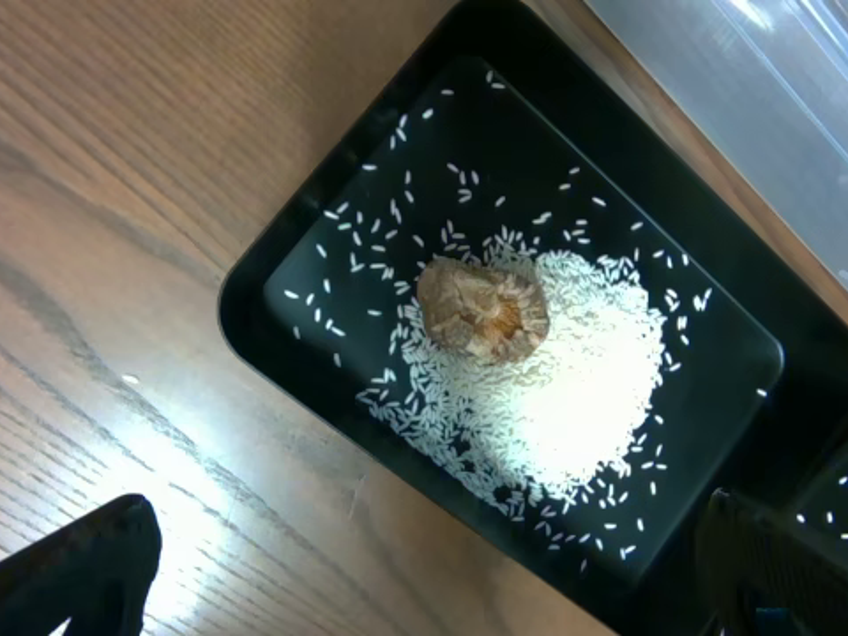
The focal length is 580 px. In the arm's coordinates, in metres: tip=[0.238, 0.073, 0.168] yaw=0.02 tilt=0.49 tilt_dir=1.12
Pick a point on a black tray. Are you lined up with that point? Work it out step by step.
Black tray: pixel (529, 122)
Going straight down, the gripper lands at: (336, 382)
Offset right in the picture ≈ 0.093 m
Offset up in the picture ≈ 0.127 m
Picture right, in the arm's axes = (cos(yaw), sin(yaw)) = (cos(0.02), sin(0.02)) = (1.000, 0.020)
Picture up, in the arm's axes = (-sin(yaw), cos(yaw)) = (-0.020, 1.000)
Move = offset right × picture right + offset up × picture up = 0.093 × (1.000, 0.020) + 0.127 × (-0.020, 1.000) = (0.090, 0.129) m
Target = tip + move = (0.238, 0.073) + (0.090, 0.129) = (0.328, 0.202) m
Distance to move = √(0.090² + 0.129²) = 0.157 m
Lined up (within 0.02 m)? 0.157 ≥ 0.02, so no
